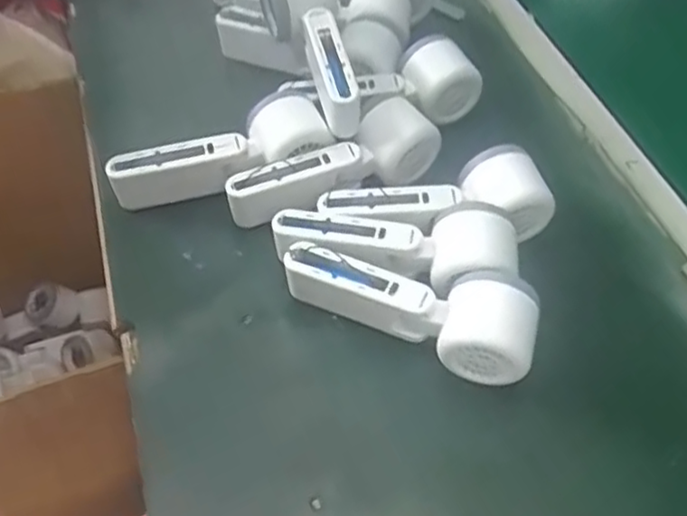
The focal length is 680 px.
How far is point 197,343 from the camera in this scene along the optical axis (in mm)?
450

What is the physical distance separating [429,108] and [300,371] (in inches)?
9.80

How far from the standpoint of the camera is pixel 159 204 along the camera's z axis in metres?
0.51

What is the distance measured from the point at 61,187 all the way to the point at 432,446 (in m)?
0.63

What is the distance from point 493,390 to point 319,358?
11.6 centimetres

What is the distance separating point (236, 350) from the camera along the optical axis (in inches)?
17.66

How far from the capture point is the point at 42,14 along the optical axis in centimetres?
140.1

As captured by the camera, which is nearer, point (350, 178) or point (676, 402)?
point (676, 402)

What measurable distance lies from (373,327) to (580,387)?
140 mm

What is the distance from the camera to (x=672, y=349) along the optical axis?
1.494ft

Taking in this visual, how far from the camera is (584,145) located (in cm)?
56.3

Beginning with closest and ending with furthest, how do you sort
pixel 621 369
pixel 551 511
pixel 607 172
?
pixel 551 511 < pixel 621 369 < pixel 607 172

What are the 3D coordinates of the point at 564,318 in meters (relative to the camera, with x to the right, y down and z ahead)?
(0.150, 0.041, 0.462)

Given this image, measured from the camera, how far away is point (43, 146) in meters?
0.78

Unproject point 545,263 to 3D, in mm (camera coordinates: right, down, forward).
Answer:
(143, 4, 481)

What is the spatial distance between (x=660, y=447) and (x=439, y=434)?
13.6 centimetres

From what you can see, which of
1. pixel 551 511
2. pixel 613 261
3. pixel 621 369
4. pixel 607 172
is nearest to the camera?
pixel 551 511

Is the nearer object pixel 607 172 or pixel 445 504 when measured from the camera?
pixel 445 504

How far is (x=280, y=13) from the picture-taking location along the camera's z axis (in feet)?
1.81

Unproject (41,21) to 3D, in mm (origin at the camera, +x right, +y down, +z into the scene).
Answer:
(-639, -499, 1434)

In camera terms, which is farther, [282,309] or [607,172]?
[607,172]

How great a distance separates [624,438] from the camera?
1.384 ft

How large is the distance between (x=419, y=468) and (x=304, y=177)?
0.21m
